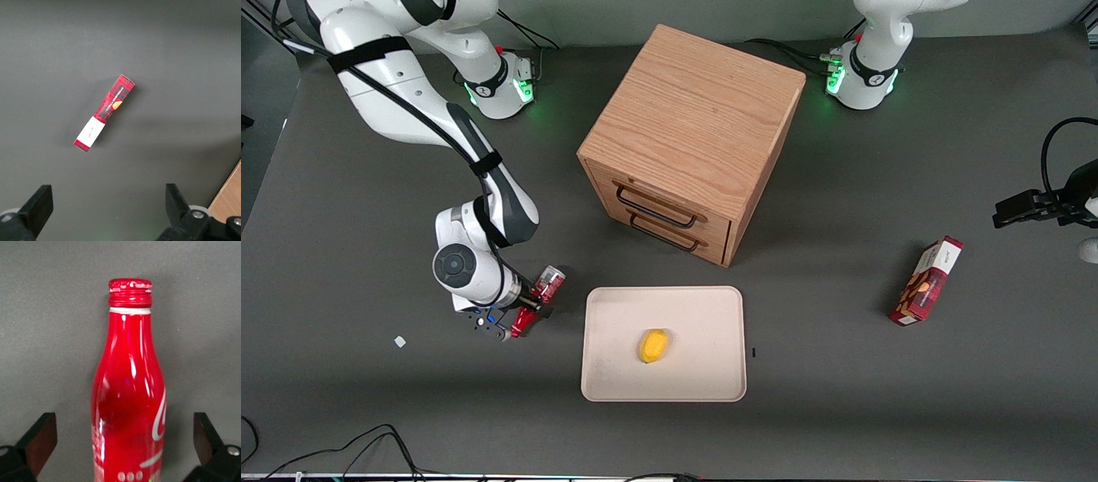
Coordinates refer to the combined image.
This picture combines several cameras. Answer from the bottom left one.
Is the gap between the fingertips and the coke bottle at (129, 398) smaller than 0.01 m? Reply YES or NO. NO
